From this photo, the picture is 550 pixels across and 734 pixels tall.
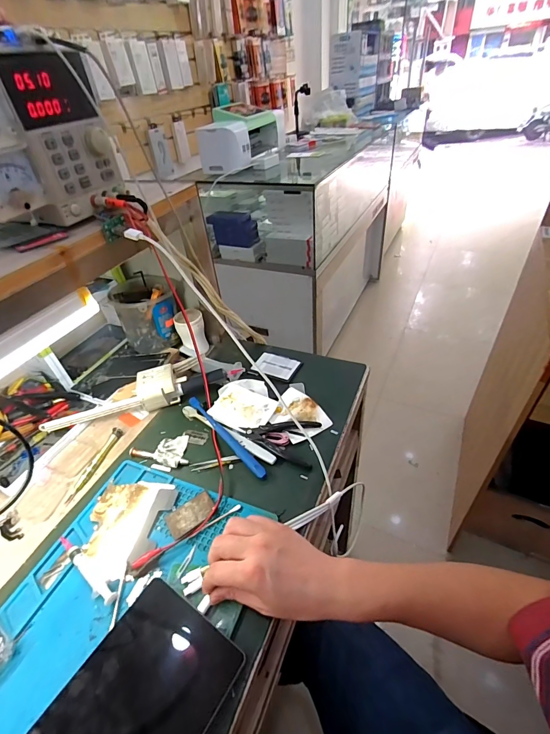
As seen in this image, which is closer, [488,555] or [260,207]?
[488,555]

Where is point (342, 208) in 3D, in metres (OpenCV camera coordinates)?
(0.261, -0.616, 1.353)

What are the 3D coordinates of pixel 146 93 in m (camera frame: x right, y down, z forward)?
(-0.587, -1.252, 1.590)

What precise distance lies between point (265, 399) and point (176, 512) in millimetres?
216

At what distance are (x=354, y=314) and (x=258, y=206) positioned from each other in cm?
104.7

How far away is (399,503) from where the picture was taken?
1.280m

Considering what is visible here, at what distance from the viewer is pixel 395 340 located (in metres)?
1.995

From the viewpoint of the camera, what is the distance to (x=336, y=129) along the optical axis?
1.671m

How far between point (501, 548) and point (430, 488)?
0.973 feet

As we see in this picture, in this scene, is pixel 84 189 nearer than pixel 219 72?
Yes

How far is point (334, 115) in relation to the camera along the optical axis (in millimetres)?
1748

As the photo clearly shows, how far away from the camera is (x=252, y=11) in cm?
204.4

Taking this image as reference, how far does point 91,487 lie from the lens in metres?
0.496

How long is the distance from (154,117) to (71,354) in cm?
154.7

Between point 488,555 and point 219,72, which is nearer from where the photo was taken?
point 488,555

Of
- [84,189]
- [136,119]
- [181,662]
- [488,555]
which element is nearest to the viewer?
[181,662]

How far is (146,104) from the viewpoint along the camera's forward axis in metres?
1.638

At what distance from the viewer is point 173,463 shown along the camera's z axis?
1.642 ft

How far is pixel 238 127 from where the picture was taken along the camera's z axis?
3.813 feet

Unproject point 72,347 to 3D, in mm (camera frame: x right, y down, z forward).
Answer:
(-447, -43, 768)

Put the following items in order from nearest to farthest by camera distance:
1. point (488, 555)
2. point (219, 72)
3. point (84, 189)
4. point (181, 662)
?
point (181, 662) < point (84, 189) < point (488, 555) < point (219, 72)

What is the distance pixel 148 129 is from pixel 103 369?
60.68 inches

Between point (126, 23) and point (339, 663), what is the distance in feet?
7.239
